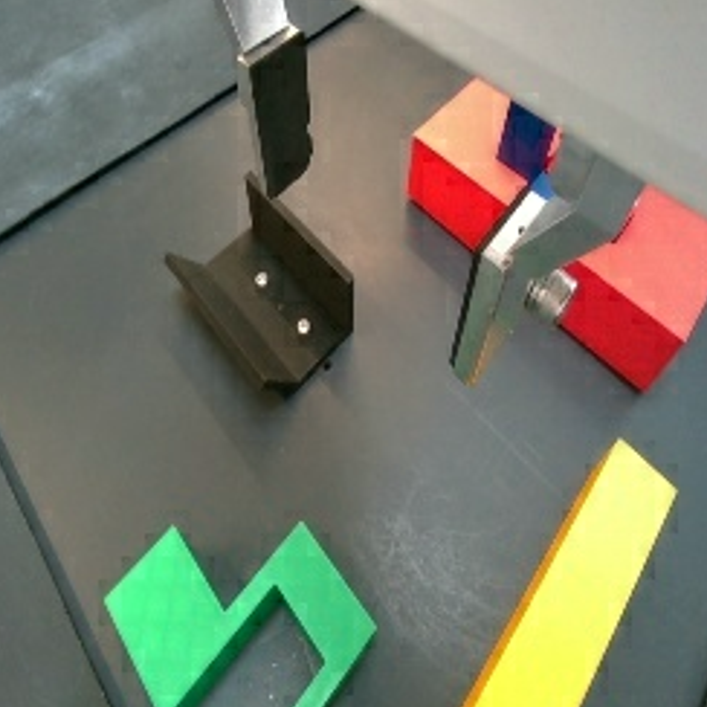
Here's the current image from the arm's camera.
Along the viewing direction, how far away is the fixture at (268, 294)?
14.4 in
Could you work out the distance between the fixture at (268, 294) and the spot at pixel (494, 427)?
7.5 in
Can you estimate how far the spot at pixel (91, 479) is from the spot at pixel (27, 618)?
2.8 in
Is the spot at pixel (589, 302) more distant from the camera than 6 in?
yes
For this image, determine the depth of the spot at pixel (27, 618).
9.8 in
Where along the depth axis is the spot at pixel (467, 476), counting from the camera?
12.2 in
